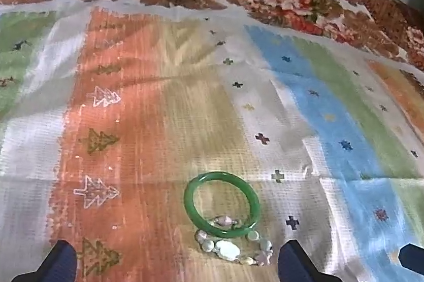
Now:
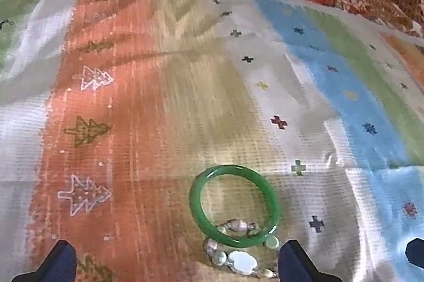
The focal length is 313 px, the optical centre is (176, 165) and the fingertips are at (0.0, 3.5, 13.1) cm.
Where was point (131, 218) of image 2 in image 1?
[136, 212]
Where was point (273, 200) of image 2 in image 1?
[255, 202]
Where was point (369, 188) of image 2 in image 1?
[342, 195]
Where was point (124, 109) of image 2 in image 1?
[130, 124]
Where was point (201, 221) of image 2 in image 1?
[193, 216]
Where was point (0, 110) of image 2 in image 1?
[23, 120]
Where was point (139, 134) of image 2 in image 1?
[143, 146]
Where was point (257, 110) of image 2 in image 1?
[243, 128]
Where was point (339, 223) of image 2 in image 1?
[313, 223]
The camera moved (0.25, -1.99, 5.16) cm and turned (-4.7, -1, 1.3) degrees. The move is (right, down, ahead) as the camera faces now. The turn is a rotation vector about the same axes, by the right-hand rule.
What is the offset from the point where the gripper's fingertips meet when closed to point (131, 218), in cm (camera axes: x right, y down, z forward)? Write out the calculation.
Match in image 1: (136, 212)
Lens distortion: small
Corrected for the turn = (136, 212) rotated by (4.7, 1, -1.3) degrees = (143, 187)
Disparity in y = 187 - 218 = -31 px
Pixels from centre = 187 - 165 = 22 px
Depth = (focal length · move down - pixels from centre · move ahead) / disparity = (313 · (-1.99) - 22 · 5.16) / (-31) = (-622.87 - 113.52) / (-31) = -736.39 / (-31) = 23.8 cm
Right of the camera = (x - centre x) · depth / focal length = (131 - 176) · 23.8 / 313 = -3.4 cm
Down from the camera = (y - centre y) · depth / focal length = (218 - 165) · 23.8 / 313 = 4.0 cm
Offset = (right, down, depth) - fingertips = (-3.4, 4.0, 23.8) - (0.0, 3.5, 13.1) = (-3.4, 0.5, 10.7) cm
Between the fingers? no
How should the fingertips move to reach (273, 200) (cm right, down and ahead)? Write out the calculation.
Match in image 1: (255, 202)
Lens distortion: small
Corrected for the turn = (255, 202) rotated by (4.7, 1, -1.3) degrees = (261, 174)
Disparity in y = 174 - 200 = -26 px
Pixels from centre = 174 - 165 = 9 px
Depth = (focal length · move down - pixels from centre · move ahead) / disparity = (313 · (-1.99) - 9 · 5.16) / (-26) = (-622.87 - 46.44) / (-26) = -669.31 / (-26) = 25.7 cm
Right of the camera ≈ 8.2 cm
Down from the camera ≈ 3.0 cm
Offset = (right, down, depth) - fingertips = (8.2, 3.0, 25.7) - (0.0, 3.5, 13.1) = (8.2, -0.5, 12.6) cm
Between the fingers? no
